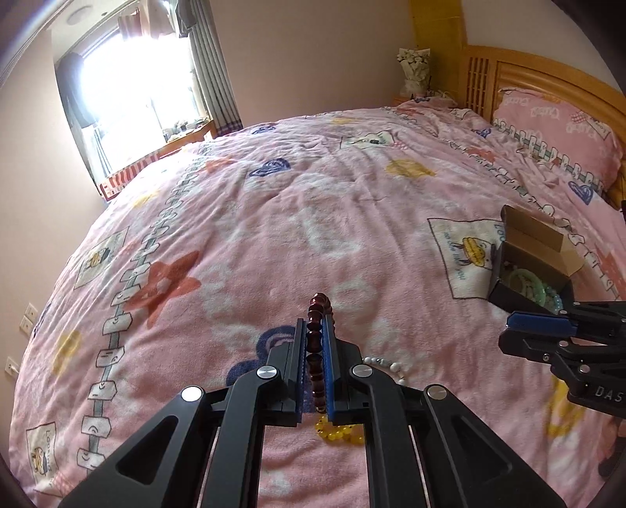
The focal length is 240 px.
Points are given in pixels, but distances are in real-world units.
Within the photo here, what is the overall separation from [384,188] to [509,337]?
0.413 m

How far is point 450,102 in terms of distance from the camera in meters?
1.073

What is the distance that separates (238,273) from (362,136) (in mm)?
688

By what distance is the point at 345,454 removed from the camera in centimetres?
18.0

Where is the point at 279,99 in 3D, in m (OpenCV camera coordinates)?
(-0.236, -1.261, 1.458)

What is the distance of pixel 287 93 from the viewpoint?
4.679ft

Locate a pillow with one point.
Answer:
(560, 129)

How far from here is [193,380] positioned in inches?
9.59

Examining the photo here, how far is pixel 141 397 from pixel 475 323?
436 millimetres

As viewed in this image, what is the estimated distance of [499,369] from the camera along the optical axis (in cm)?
19.2

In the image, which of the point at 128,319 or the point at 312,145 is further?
the point at 312,145

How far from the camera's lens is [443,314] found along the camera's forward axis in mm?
252

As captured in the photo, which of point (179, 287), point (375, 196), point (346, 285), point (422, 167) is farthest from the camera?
point (422, 167)

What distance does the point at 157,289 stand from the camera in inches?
13.87

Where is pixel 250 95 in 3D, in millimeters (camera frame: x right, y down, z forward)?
(-459, -1299, 1412)

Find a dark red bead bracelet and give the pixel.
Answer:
(315, 352)

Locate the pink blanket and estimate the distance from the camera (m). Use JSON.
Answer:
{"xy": [274, 235], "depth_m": 0.410}

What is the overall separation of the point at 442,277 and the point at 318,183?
343 millimetres

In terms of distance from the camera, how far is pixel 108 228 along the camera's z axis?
1.895ft

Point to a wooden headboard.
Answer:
(520,74)

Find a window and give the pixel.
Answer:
(129, 98)

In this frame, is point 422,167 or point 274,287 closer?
point 274,287
